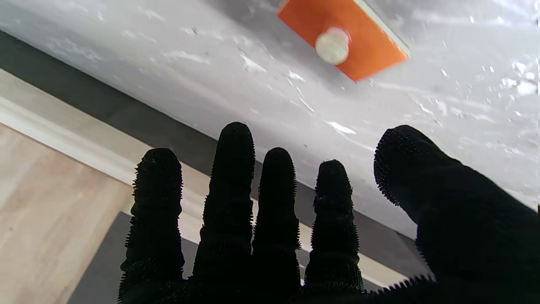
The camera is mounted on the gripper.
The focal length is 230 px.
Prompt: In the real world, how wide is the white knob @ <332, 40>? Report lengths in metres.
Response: Roughly 0.014 metres.

